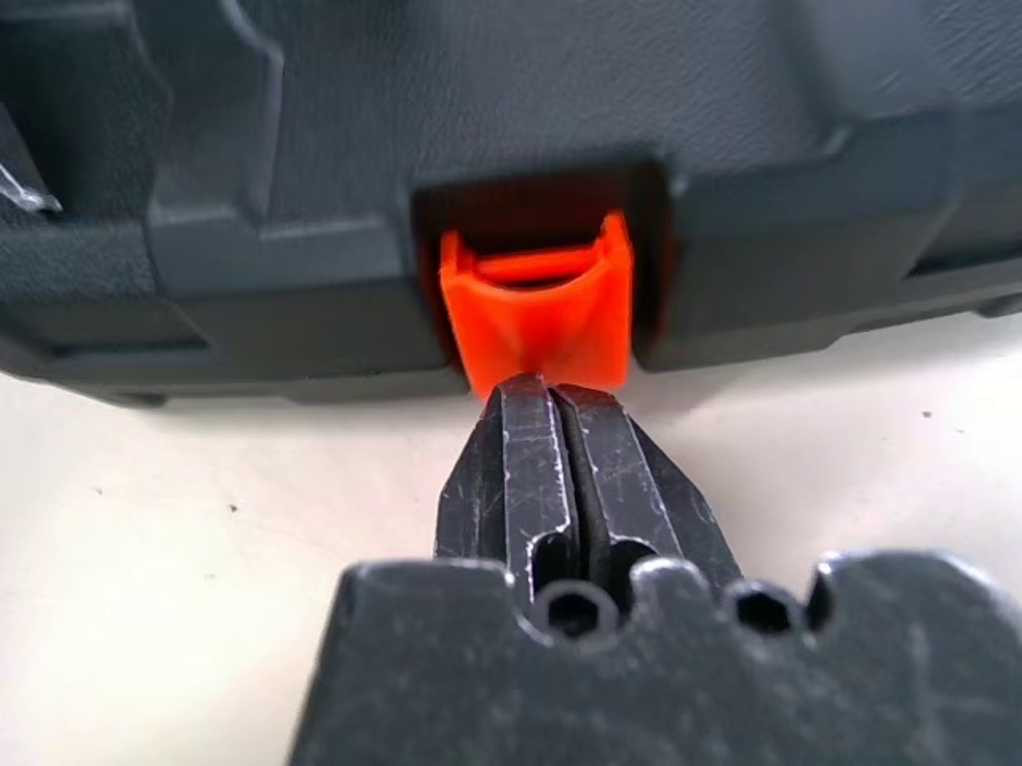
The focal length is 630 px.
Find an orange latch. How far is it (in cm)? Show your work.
Pixel: (537, 308)
Edge pixels: (449, 320), (631, 298)
Apparent span = sqrt((631 - 449)^2 + (320 - 298)^2) = 183 px
Real span ≈ 2.6 cm
Distance from the camera = focal length * real span / apparent span = 630 * 2.6 / 183 = 9.0 cm
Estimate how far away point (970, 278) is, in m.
0.099
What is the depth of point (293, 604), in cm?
12.2
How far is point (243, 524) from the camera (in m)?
0.129
